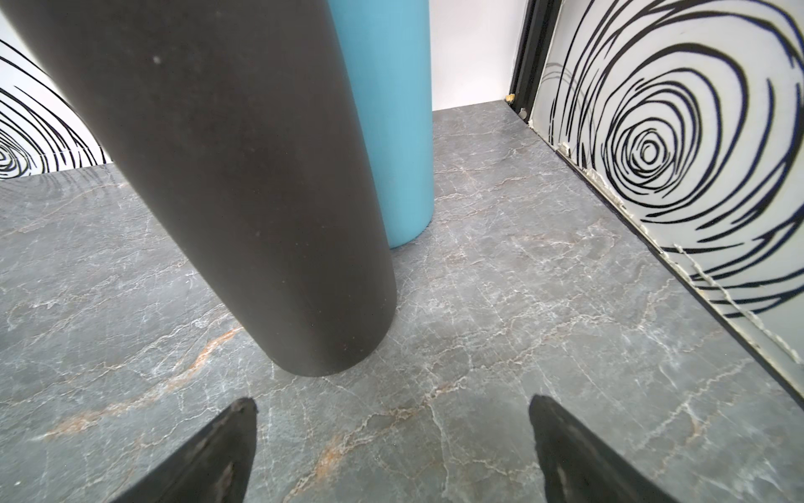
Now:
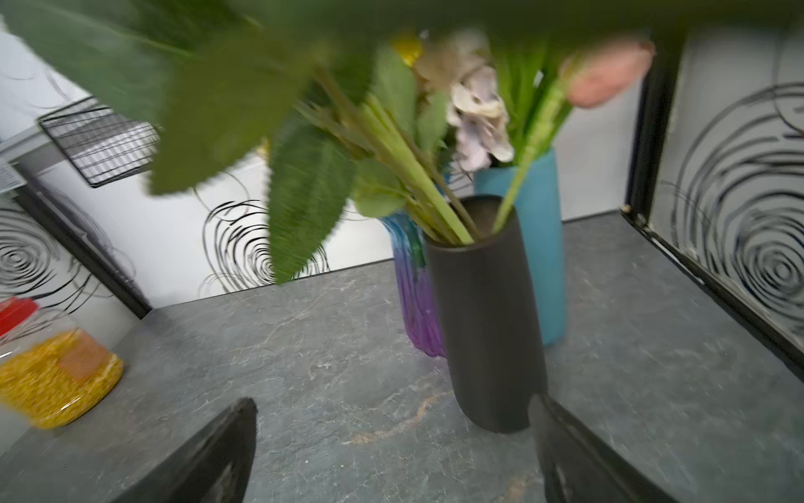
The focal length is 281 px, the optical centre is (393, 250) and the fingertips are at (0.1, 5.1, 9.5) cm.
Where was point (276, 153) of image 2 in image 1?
out of view
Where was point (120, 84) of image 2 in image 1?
out of view
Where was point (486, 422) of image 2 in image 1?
[299, 362]
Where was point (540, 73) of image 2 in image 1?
out of view
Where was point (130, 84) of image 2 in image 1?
out of view
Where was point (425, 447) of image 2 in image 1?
[194, 418]
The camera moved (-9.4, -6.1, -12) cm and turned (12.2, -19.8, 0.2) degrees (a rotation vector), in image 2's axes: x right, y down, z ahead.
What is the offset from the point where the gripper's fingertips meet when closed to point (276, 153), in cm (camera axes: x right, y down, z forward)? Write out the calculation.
Match in image 1: out of view, so can't triangulate
Depth ≈ 9.5 cm
Right of the camera ≈ -3.9 cm
Down from the camera ≈ -3.0 cm
From the fingertips = (right, down, depth) − fingertips = (-3.9, -3.0, 9.5) − (0.1, 5.1, 9.5) = (-4.0, -8.1, 0.0) cm
Between the fingers? no
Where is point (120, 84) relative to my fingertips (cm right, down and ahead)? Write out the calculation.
Match in image 1: out of view, so can't triangulate
Depth ≈ 8.1 cm
Right of the camera ≈ -7.9 cm
Down from the camera ≈ -4.4 cm
From the fingertips = (right, down, depth) − fingertips = (-7.9, -4.4, 8.1) − (0.1, 5.1, 9.5) = (-8.0, -9.5, -1.4) cm
Between the fingers? no
